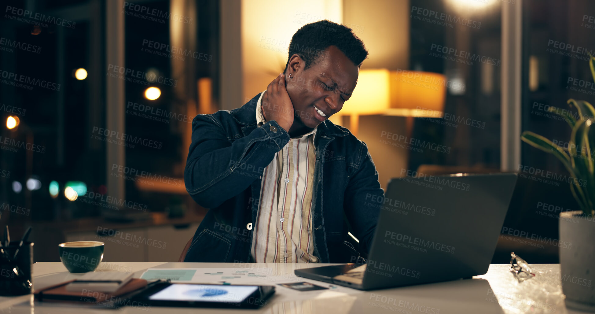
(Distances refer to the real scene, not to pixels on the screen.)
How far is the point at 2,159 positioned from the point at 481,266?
3.39 meters

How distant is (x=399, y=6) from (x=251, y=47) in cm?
139

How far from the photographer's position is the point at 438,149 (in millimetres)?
3789

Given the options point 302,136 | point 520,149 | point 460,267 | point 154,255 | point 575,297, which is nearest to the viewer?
point 575,297

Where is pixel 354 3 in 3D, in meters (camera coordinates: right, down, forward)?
(0.48, -1.27, 4.02)

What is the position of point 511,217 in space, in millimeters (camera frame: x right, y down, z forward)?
(1301, 369, 2945)

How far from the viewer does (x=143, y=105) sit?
3.50m

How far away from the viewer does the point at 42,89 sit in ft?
11.0

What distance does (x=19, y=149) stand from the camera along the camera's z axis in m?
3.30

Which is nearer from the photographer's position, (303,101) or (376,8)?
(303,101)

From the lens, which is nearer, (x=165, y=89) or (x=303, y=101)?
(x=303, y=101)

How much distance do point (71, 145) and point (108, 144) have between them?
25cm

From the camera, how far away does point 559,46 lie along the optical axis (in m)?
3.39

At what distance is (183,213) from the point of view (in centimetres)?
306

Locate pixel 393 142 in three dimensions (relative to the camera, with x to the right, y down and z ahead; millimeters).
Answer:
(772, -120, 3887)

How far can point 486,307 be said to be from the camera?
0.84 meters

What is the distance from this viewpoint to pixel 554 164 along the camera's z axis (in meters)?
3.37

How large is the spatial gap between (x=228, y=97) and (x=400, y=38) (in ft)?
4.99

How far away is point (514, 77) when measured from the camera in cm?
355

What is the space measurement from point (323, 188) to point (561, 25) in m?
2.70

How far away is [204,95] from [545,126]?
247 centimetres

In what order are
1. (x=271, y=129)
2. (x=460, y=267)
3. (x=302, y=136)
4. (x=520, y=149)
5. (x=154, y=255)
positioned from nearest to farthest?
(x=460, y=267) < (x=271, y=129) < (x=302, y=136) < (x=154, y=255) < (x=520, y=149)

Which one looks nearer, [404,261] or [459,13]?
[404,261]
